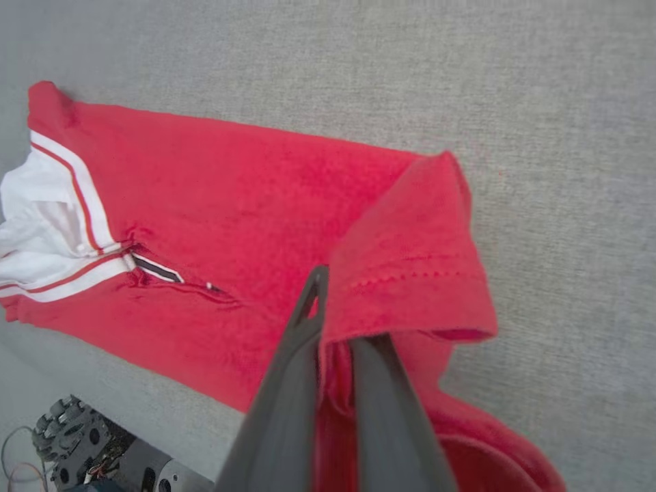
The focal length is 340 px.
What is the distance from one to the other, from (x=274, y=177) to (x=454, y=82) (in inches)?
3.94

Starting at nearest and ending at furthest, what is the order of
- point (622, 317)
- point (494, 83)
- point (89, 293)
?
point (622, 317), point (494, 83), point (89, 293)

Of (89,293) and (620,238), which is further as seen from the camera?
(89,293)

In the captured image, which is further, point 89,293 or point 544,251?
point 89,293

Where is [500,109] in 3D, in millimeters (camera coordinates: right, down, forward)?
(76, -61, 148)

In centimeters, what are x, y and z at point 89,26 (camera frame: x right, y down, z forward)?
(-20.1, -18.5, 26.7)

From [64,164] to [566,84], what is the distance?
0.32 meters

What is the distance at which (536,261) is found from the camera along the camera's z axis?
0.458 ft

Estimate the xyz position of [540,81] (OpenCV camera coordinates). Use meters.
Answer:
(0.092, -0.071, 0.144)

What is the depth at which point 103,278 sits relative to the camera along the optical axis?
0.22 meters

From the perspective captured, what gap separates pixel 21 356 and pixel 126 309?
0.568 feet

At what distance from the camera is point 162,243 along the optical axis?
0.682 ft

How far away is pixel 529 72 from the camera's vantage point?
146 millimetres

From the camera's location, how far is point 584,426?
0.13 meters

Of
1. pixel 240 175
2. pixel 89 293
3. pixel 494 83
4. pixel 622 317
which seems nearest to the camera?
pixel 622 317

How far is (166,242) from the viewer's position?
20.7 centimetres

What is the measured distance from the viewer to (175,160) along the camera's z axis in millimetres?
209

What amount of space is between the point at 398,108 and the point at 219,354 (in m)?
0.16

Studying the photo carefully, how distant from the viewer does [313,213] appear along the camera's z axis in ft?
0.57

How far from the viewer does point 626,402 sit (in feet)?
0.41

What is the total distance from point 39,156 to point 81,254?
0.328 ft

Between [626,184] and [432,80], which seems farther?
[432,80]

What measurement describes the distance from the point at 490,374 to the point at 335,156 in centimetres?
12.3
